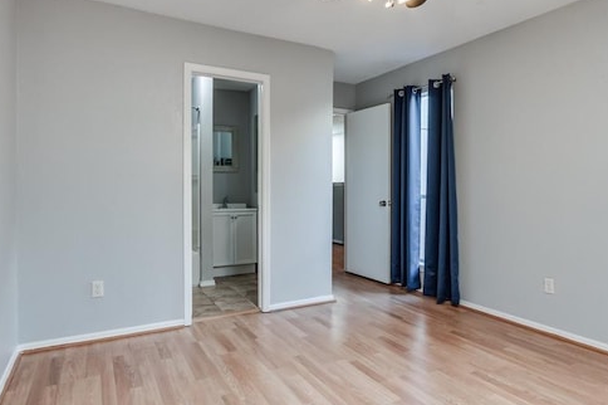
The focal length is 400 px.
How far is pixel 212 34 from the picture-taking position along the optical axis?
3.45 m

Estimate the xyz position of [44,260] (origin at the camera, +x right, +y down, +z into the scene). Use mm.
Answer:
(-1808, 404, 2950)

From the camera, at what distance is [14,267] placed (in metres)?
2.81

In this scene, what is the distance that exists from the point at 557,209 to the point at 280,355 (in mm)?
2366

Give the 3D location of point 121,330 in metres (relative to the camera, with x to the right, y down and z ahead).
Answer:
(-1.38, 0.96, 3.19)

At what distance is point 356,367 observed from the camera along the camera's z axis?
2600mm

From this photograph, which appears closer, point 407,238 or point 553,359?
point 553,359

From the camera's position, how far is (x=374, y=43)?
12.5 ft

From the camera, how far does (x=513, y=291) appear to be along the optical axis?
3.41 metres

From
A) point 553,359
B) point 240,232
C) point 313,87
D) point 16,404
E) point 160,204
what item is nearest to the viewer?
point 16,404

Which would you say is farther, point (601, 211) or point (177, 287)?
point (177, 287)

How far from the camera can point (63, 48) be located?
2.96m

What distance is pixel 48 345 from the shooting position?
2.97 metres

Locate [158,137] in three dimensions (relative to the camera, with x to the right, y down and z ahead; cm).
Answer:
(-115, -52, 327)

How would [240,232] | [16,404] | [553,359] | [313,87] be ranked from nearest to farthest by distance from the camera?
[16,404]
[553,359]
[313,87]
[240,232]

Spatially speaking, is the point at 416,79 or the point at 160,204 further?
the point at 416,79

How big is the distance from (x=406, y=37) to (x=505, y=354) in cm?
275

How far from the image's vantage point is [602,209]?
2.77 metres

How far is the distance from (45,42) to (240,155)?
3173 mm

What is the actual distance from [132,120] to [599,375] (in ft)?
12.0

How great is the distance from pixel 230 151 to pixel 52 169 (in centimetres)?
309

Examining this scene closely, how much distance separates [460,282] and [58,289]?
338 cm

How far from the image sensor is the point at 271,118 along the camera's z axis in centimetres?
373
